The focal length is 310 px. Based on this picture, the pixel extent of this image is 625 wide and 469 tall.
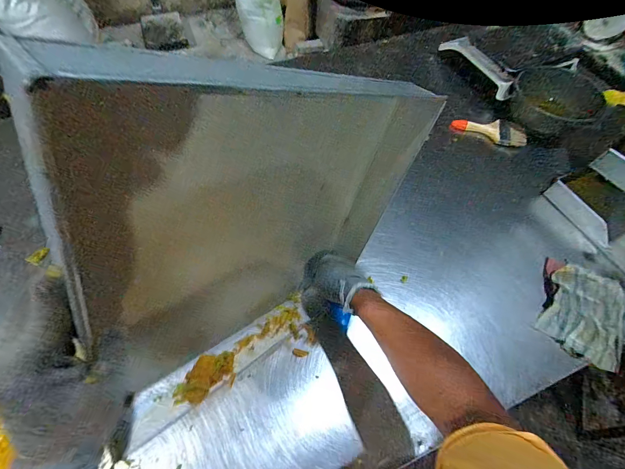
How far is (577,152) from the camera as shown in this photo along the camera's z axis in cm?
79.1

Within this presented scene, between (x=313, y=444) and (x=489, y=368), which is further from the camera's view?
(x=489, y=368)

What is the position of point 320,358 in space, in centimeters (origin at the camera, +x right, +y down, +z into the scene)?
(1.6, 24.7, 61.4)

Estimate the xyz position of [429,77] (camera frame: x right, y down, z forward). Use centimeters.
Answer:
(46.4, -62.4, 122.2)

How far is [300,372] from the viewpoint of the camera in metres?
0.608

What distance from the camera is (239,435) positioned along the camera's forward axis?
55.7 centimetres

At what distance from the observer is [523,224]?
82.1 centimetres

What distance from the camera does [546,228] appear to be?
80.7 cm

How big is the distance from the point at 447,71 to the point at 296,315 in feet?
3.619

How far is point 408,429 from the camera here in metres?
0.557

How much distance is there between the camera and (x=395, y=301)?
694 millimetres

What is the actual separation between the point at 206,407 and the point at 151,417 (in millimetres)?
164

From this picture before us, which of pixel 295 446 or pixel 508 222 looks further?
pixel 508 222

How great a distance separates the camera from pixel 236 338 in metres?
0.535

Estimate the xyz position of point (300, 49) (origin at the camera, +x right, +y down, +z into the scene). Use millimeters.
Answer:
(-96, -1468, 2439)

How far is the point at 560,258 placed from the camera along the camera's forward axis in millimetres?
757

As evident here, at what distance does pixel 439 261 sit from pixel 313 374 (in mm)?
391

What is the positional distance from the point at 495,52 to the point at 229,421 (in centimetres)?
129.6

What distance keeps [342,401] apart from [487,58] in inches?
45.51

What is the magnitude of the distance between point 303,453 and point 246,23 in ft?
8.940

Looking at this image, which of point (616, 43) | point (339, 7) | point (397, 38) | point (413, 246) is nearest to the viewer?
point (413, 246)

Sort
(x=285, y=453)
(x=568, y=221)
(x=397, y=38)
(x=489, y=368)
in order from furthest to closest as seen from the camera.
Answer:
(x=397, y=38)
(x=568, y=221)
(x=489, y=368)
(x=285, y=453)
